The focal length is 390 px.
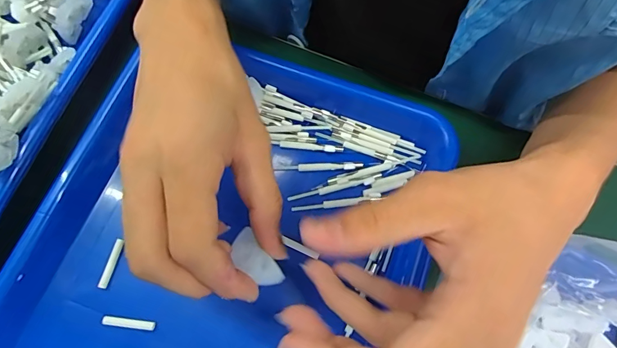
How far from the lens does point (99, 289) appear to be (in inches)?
10.34

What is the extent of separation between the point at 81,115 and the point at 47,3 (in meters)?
0.088

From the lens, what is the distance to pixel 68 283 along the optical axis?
264mm

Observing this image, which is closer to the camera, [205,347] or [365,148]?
[205,347]

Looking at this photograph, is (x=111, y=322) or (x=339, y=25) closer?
(x=111, y=322)

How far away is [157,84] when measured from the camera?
0.194 meters

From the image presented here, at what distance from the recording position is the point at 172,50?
0.202 meters

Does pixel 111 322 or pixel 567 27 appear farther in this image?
pixel 111 322

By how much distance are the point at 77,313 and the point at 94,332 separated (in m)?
0.017

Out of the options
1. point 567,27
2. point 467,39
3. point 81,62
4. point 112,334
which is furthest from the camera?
point 81,62

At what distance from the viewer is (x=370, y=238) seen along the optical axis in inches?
6.21

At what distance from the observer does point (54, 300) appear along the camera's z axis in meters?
0.258

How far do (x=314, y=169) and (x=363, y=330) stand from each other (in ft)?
0.412

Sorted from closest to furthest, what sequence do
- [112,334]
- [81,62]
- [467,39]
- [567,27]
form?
[567,27] → [467,39] → [112,334] → [81,62]

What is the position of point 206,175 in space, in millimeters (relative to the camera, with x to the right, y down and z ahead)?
(-45, 1, 173)

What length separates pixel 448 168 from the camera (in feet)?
0.912

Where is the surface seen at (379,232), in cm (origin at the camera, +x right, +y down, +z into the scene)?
(2.9, 2.3, 15.9)

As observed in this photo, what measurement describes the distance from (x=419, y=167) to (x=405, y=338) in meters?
0.164

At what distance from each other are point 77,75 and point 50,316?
16.7 centimetres

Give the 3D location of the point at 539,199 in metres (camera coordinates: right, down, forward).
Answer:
(0.105, 0.012, 0.182)

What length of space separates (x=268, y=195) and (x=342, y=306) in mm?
70

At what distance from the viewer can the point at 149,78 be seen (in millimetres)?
203

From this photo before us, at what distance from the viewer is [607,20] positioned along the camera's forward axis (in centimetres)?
18.8
